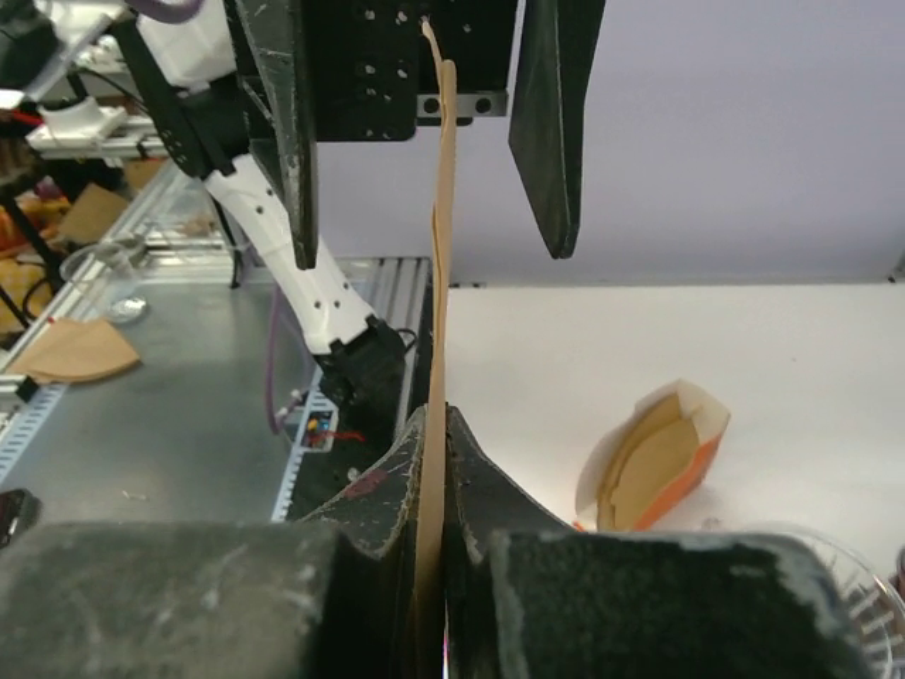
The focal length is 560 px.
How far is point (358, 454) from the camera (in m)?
0.637
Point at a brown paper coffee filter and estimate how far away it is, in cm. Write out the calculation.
Location: (665, 453)
Edges: (614, 509), (694, 423)
Size in the image = sqrt((694 - 614)^2 + (509 - 423)^2) = 117 px
Physical size: about 11.3 cm
Distance = focal length * physical size / size in the image = 560 * 11.3 / 117 = 54.1 cm
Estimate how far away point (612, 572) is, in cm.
3.2
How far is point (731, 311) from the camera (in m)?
0.756
